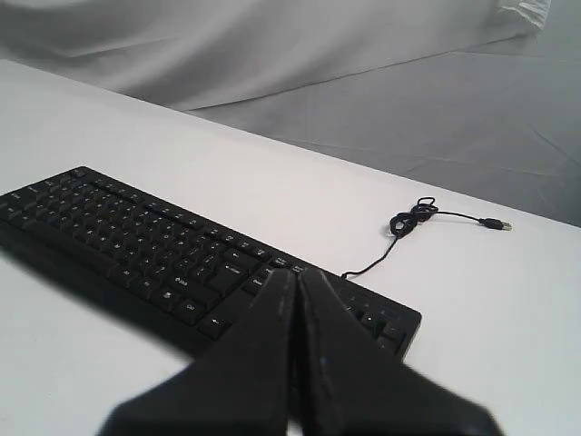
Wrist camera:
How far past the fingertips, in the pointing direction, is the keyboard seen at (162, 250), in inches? 11.0
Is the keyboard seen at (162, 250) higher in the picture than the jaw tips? yes
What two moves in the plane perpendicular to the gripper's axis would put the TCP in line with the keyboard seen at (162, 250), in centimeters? left by 11.8 / down by 11.8
